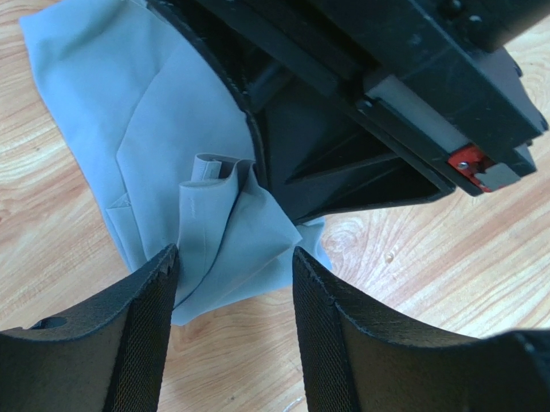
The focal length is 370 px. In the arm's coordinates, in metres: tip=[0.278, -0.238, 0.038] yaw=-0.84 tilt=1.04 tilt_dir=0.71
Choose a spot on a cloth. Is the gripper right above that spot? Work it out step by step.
Cloth: at (150, 119)
Going straight down, the gripper lands at: (234, 257)
Gap right in the picture ≈ -0.040 m
Gap up in the picture ≈ 0.067 m
Picture right, in the arm's axes = (cos(yaw), sin(yaw)) = (cos(-0.84), sin(-0.84)) = (0.667, -0.745)
Picture up, in the arm's axes = (-sin(yaw), cos(yaw)) = (0.745, 0.667)
Move = gap right × picture right + gap up × picture up = -0.040 × (0.667, -0.745) + 0.067 × (0.745, 0.667) = (0.023, 0.074) m
Goal = tip + move = (0.278, -0.238) + (0.023, 0.074) = (0.301, -0.164) m
Distance to move = √(0.023² + 0.074²) = 0.077 m
Lined up (within 0.02 m)? 0.077 ≥ 0.02, so no
